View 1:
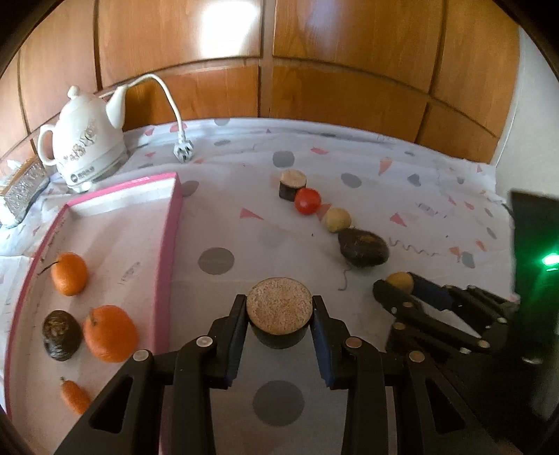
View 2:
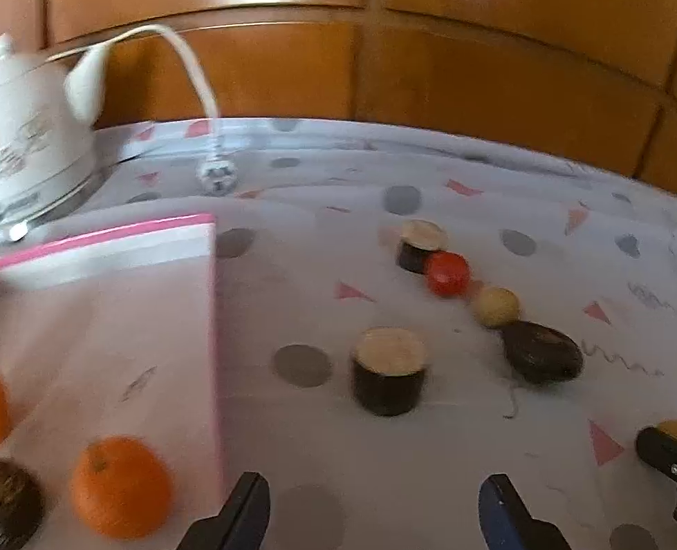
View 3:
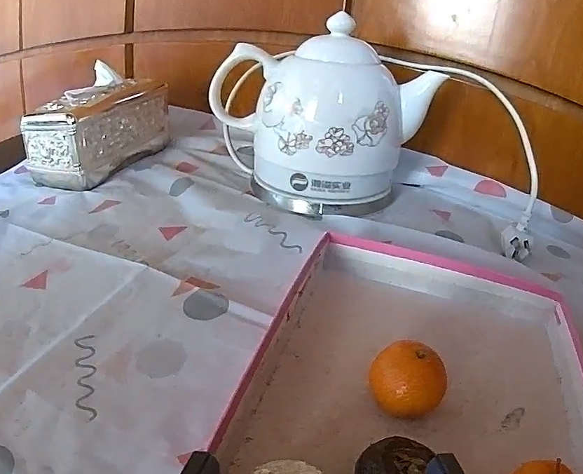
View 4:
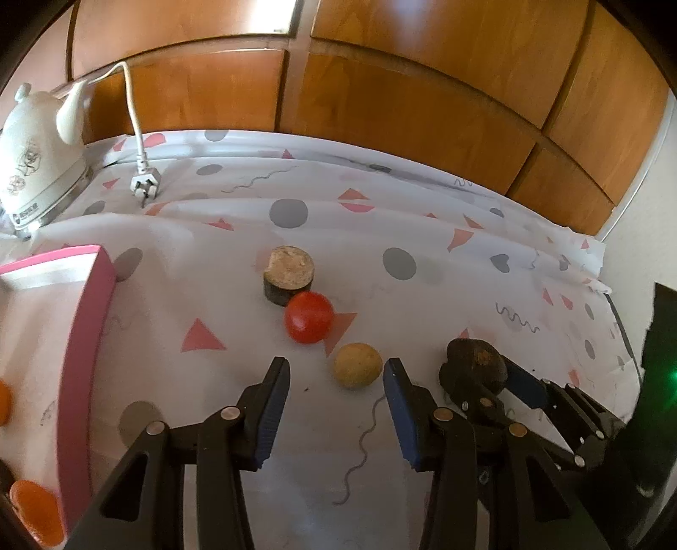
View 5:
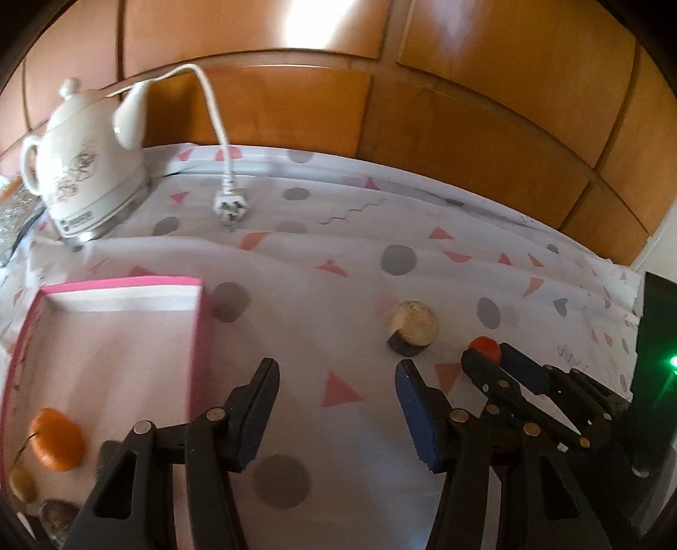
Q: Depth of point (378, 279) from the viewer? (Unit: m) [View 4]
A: Estimated at 0.197 metres.
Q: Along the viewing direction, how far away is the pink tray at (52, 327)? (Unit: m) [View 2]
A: Close to 0.220 metres.
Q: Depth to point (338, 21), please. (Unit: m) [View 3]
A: Depth: 0.383 metres.
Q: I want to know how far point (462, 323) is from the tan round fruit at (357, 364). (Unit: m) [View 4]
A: approx 0.111 metres
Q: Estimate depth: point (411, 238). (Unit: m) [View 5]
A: 0.248 metres or so.
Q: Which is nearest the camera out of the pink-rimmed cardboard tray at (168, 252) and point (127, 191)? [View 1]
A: The pink-rimmed cardboard tray at (168, 252), by the look of it.
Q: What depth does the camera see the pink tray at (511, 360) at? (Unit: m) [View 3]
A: Somewhere near 0.247 metres.
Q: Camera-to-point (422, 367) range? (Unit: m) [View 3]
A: 0.196 metres, roughly.
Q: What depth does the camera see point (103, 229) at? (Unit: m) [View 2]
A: Its depth is about 0.294 metres.
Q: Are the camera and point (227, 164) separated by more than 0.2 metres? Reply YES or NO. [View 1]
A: YES
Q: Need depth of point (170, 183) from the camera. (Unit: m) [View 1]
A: Its depth is about 0.216 metres.
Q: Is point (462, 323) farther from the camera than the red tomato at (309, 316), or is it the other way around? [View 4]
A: Point (462, 323) is farther.
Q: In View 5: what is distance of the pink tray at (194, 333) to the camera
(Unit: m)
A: The pink tray at (194, 333) sits about 0.121 metres away.
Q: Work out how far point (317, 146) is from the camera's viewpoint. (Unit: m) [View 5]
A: I'd estimate 0.296 metres.
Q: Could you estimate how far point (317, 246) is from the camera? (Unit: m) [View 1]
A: Estimated at 0.197 metres.
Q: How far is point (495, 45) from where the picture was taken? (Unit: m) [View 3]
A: It's roughly 0.434 metres from the lens.
